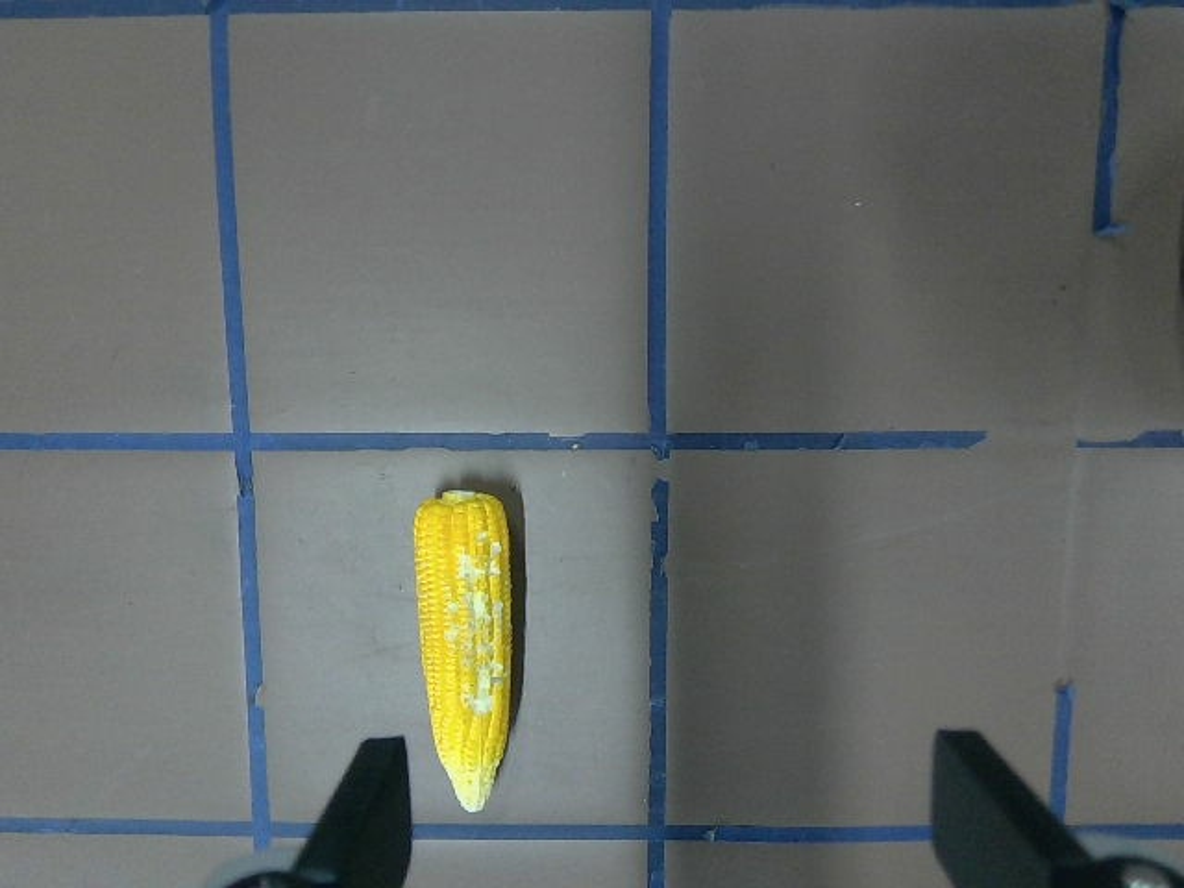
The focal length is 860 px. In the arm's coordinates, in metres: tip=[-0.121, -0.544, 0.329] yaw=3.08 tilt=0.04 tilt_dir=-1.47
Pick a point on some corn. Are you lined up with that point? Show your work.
Corn: at (463, 537)
Going straight down, the gripper lands at: (627, 502)
Gap right in the picture ≈ -0.088 m
Gap up in the picture ≈ -0.010 m
Picture right, in the arm's axes = (cos(yaw), sin(yaw)) = (cos(3.08), sin(3.08)) = (-0.998, 0.062)
Picture up, in the arm's axes = (-sin(yaw), cos(yaw)) = (-0.062, -0.998)
Move = gap right · picture right + gap up · picture up = -0.088 · (-0.998, 0.062) + (-0.010) · (-0.062, -0.998) = (0.088, 0.005) m
New position = tip + move = (-0.121, -0.544) + (0.088, 0.005) = (-0.033, -0.539) m
Length of the move = √(0.088² + 0.005²) = 0.088 m
Lined up (within 0.02 m)? 0.088 ≥ 0.02, so no
